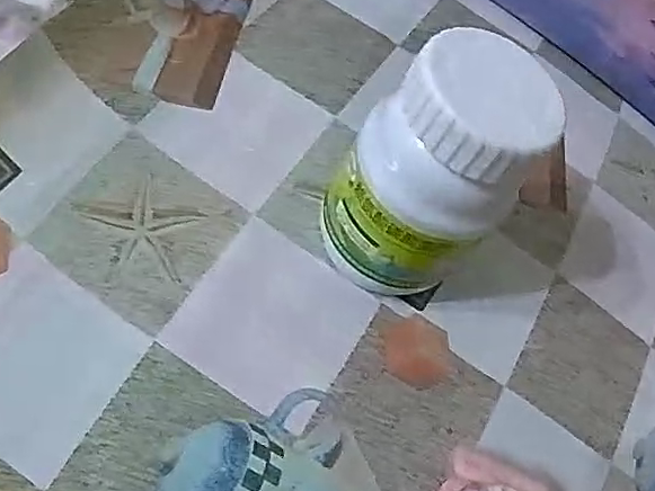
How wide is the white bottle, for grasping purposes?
Approximately 5.6 centimetres
